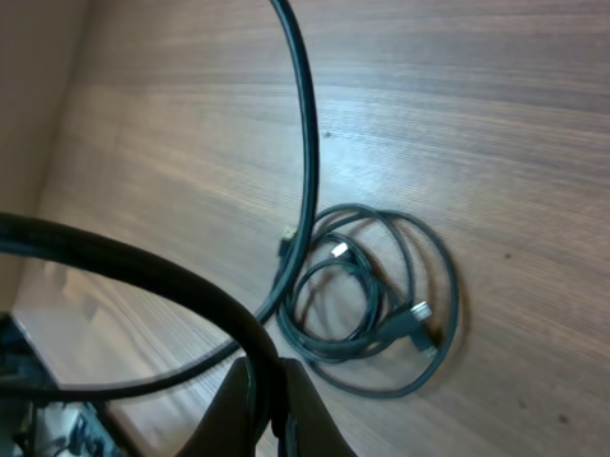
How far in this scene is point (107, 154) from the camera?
0.66 meters

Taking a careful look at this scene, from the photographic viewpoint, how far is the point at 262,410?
3.30 inches

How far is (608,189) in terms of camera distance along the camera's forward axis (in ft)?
0.92

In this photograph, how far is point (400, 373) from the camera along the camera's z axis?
341 millimetres

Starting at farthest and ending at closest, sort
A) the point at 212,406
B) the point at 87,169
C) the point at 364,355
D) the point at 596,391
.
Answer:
the point at 87,169 → the point at 364,355 → the point at 596,391 → the point at 212,406

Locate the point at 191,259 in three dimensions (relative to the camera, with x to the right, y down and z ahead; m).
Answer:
(-0.142, 0.038, 0.506)

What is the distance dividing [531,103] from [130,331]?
539mm

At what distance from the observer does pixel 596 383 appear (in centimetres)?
27.1

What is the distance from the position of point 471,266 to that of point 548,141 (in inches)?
3.99

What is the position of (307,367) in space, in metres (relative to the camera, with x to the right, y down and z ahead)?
(0.002, 0.131, 0.392)

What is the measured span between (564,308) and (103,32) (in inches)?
31.87

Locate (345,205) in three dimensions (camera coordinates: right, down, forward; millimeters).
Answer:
(36, -21, 384)

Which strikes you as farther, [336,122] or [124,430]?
[124,430]

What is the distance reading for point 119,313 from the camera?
23.22 inches

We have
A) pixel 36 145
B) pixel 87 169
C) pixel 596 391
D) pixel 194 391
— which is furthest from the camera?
pixel 36 145

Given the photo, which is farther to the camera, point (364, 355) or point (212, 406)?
point (364, 355)

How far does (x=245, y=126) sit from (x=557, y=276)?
1.115 feet

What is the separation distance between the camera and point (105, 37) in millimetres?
722

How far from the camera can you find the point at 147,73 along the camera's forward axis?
0.62m

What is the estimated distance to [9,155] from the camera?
75.4 cm

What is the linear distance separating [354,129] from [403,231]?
109 mm

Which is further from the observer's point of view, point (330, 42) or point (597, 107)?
point (330, 42)

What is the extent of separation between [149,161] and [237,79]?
19.0cm
